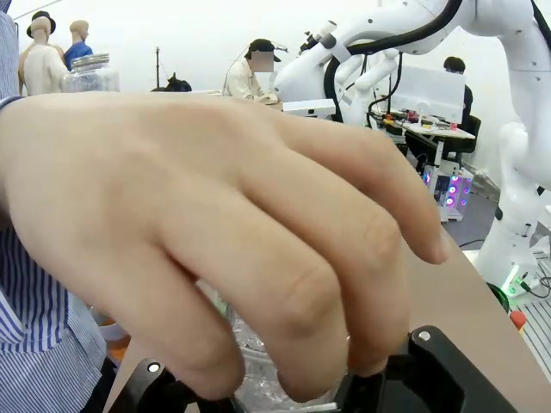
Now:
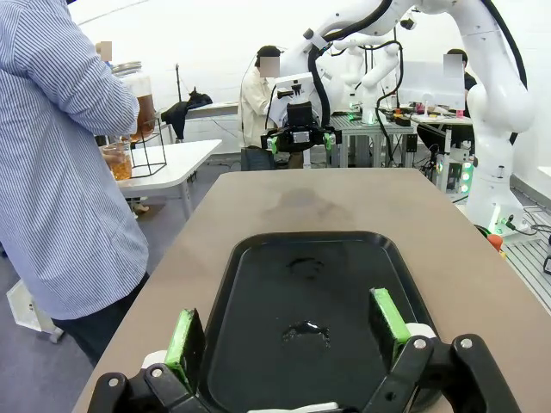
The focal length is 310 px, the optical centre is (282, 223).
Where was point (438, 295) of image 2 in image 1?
out of view
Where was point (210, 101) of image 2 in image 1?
[189, 89]
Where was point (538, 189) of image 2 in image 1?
hidden
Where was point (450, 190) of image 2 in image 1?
[436, 202]
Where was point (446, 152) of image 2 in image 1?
[436, 165]
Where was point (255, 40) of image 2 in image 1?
[243, 27]
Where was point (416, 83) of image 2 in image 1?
[412, 90]
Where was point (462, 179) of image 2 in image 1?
[448, 192]
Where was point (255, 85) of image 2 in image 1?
[241, 77]
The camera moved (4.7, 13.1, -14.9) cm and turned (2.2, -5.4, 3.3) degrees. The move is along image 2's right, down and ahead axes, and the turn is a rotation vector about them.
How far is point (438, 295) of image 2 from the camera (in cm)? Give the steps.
Match in image 1: out of view, so can't triangulate
Depth by eye: about 39.1 cm
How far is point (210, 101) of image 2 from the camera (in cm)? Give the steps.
Match in image 1: (189, 89)
Lens distortion: too large to triangulate
Depth by eye: about 354.8 cm
